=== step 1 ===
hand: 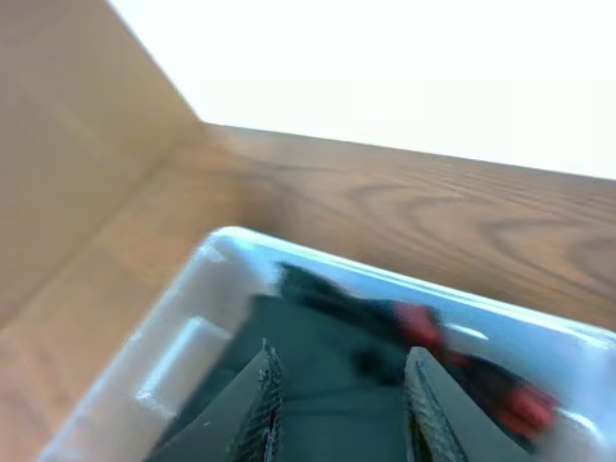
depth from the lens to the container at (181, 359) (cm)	42.4
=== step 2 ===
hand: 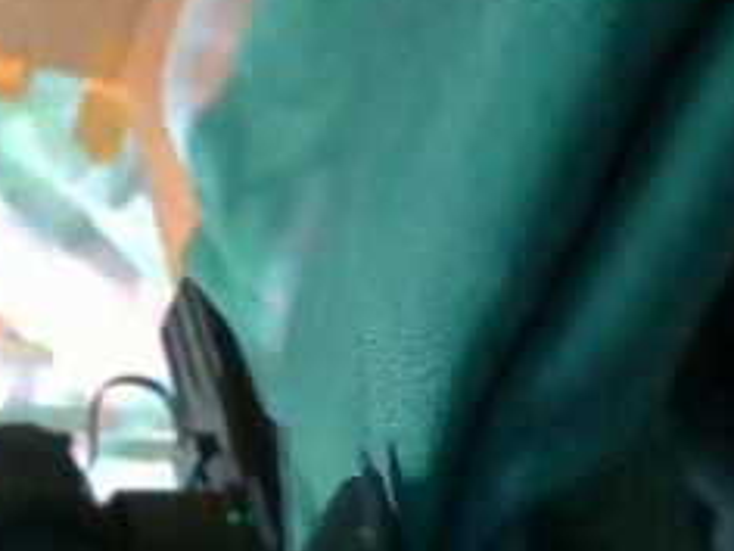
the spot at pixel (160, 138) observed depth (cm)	82.7
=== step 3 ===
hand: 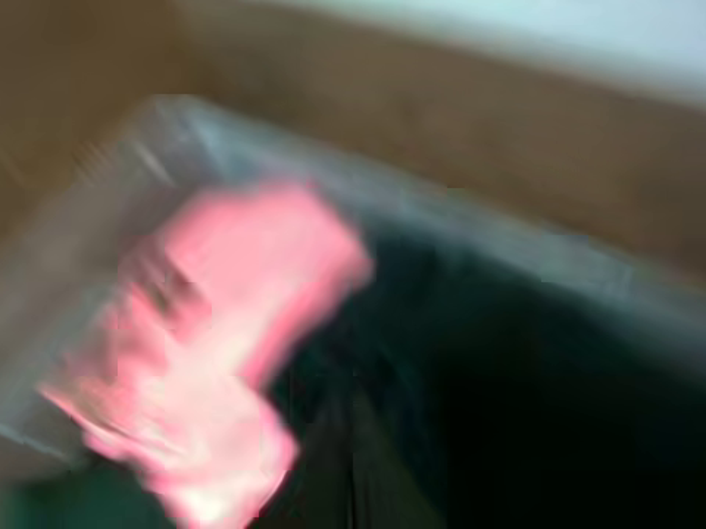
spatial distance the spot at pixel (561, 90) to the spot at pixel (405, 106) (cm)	11.4
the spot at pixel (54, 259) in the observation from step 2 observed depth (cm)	107.7
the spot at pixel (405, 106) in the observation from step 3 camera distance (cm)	37.4
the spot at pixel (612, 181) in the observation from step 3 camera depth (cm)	30.4
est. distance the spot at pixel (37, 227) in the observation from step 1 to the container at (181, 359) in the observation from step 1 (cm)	54.5
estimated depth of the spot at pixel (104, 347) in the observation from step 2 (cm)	116.4
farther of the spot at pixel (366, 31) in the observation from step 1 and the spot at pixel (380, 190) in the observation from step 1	spot at pixel (380, 190) in the observation from step 1
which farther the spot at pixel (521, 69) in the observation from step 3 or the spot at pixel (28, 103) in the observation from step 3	spot at pixel (28, 103) in the observation from step 3
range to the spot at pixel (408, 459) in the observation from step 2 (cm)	8.4
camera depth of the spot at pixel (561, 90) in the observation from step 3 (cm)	34.7
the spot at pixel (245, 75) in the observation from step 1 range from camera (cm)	70.9
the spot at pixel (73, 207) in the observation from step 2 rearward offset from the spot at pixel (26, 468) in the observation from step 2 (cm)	56.7
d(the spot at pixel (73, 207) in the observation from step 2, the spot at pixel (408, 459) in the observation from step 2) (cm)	100.9
